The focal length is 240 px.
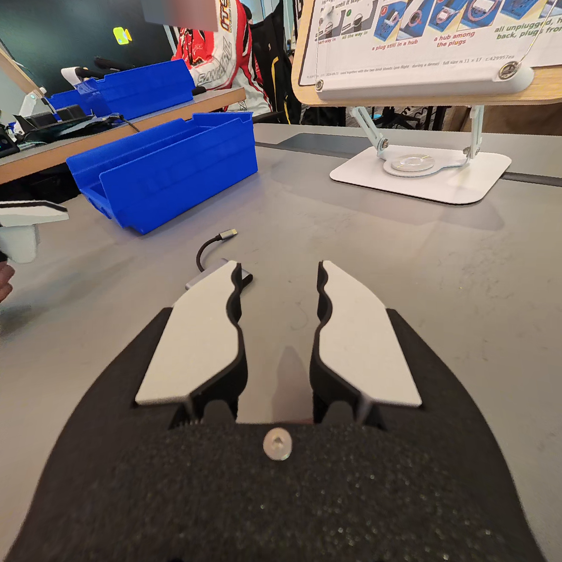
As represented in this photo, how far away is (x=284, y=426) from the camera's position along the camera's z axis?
5.2 centimetres

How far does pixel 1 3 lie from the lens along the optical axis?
2.169 m

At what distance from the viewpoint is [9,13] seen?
221.7 cm

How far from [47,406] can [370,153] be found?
1.863 feet

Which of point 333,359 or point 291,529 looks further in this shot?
point 333,359

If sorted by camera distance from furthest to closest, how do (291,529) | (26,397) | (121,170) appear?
1. (121,170)
2. (26,397)
3. (291,529)

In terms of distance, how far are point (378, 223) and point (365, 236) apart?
0.032m

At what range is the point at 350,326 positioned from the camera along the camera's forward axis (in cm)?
8.4

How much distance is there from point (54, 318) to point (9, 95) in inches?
184.51

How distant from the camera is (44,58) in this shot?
245.3 cm

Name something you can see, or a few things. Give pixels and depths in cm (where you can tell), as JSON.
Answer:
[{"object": "seated person", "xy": [222, 54], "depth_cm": 96.9}, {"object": "instruction board", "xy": [426, 45], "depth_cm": 23.5}, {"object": "hub", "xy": [197, 278]}, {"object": "blue bin", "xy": [164, 173], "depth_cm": 36.0}]

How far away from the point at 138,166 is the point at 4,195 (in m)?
0.591

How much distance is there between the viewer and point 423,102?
24.9 centimetres

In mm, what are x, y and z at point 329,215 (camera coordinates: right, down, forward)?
(68, -92, 331)

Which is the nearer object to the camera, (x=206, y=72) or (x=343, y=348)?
(x=343, y=348)

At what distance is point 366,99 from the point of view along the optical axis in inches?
11.07

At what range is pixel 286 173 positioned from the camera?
1.529ft

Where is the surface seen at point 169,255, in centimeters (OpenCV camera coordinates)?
(-15.6, -3.6, 33.0)
